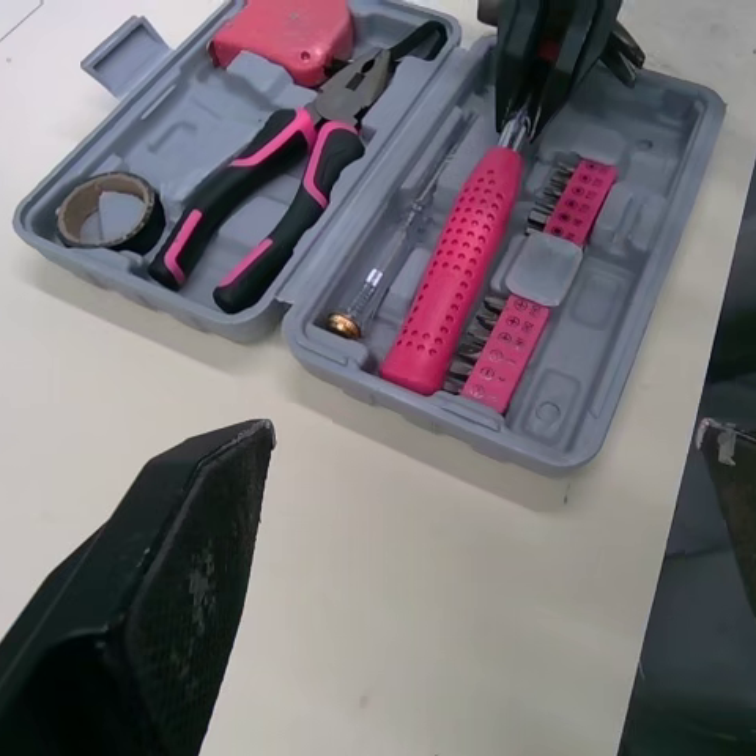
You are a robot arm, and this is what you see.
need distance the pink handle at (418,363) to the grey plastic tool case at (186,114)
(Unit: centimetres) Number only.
17.4
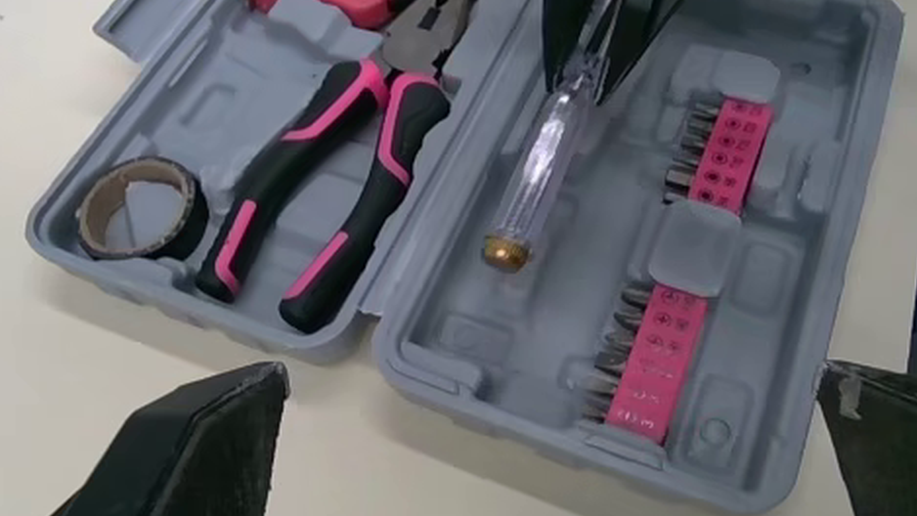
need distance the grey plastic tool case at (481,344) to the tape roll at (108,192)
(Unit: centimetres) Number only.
13.8
